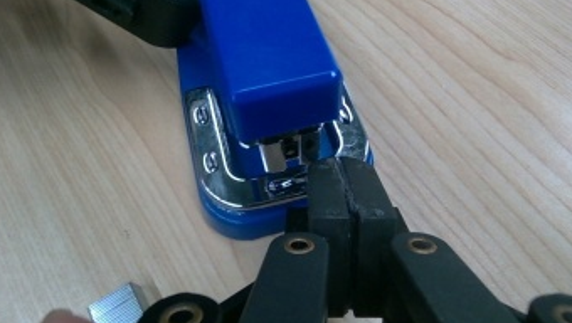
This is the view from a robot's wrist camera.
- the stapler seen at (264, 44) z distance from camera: 8 cm
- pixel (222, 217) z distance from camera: 11 cm
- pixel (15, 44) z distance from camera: 16 cm
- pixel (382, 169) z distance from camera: 13 cm
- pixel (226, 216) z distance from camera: 11 cm
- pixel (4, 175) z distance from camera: 13 cm
